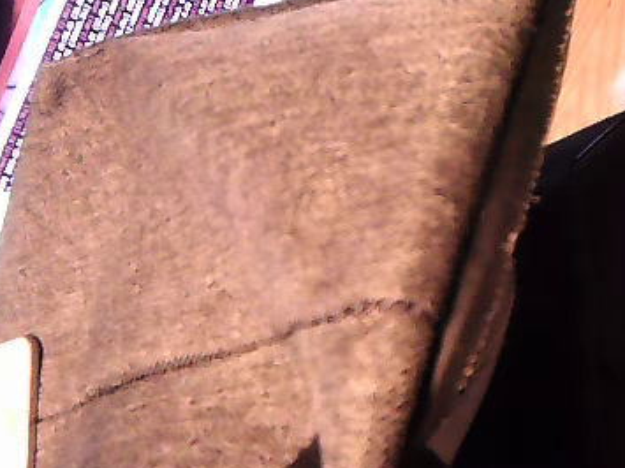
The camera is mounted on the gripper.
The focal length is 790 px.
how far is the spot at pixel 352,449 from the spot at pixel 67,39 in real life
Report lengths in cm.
48.8cm
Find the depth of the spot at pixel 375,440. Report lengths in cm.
10.6cm
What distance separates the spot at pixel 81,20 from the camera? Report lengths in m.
0.540m
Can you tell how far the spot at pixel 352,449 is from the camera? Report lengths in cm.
10.6cm
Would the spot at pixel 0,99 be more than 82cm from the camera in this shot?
No
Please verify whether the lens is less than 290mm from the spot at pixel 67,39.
No
